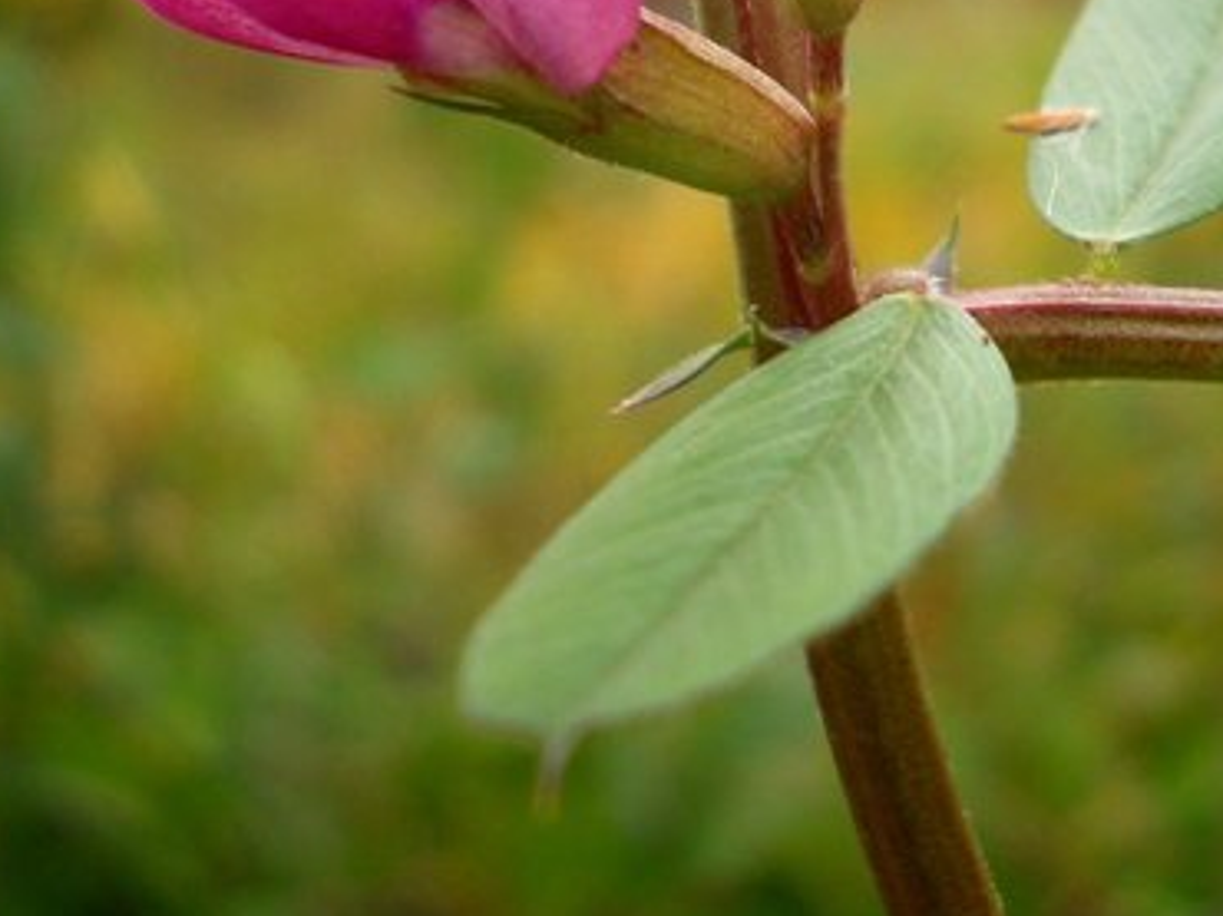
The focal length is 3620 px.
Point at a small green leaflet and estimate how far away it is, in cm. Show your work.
Pixel: (751, 520)
Edges: (474, 712), (996, 355)
Apparent size = sqrt((996 - 474)^2 + (712 - 355)^2) = 632 px
True size ≈ 1.8 cm
Distance from the camera = focal length * true size / apparent size = 3620 * 1.8 / 632 = 10.3 cm
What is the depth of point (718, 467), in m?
0.106
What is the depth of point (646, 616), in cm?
9.9
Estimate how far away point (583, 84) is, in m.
0.116
